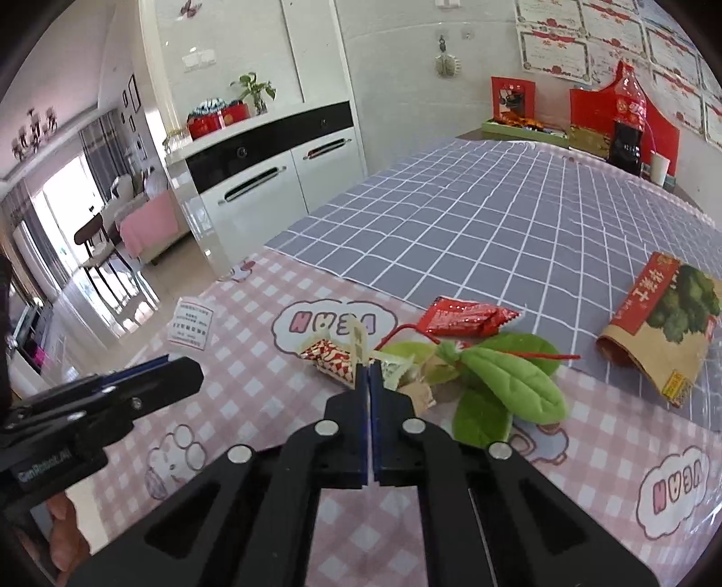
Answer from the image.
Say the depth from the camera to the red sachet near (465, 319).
Maybe 17.2 centimetres.
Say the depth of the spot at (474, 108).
Maybe 86.3 centimetres.
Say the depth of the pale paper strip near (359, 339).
Maybe 14.1 centimetres.
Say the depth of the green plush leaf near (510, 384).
Maybe 12.0 centimetres.
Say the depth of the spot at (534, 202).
Maybe 30.5 centimetres.
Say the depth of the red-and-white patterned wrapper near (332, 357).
Maybe 17.0 centimetres.
